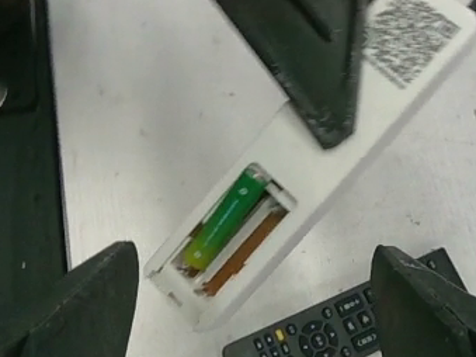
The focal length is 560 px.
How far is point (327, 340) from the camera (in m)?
0.383
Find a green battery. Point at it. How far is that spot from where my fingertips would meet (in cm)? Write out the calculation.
Where the fingertips would meet: at (252, 259), depth ≈ 14.9 cm
Green battery: at (246, 191), depth ≈ 20.1 cm
Ahead = object depth - fingertip depth = 20.1 - 14.9 = 5.2 cm
Right of the fingertips ≈ -0.3 cm
Down from the fingertips ≈ -1.8 cm
Total distance = √(ahead² + right² + down²) = √(5.2² + (-0.3)² + (-1.8)²) = 5.5 cm
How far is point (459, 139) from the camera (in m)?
0.462
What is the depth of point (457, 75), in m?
0.481
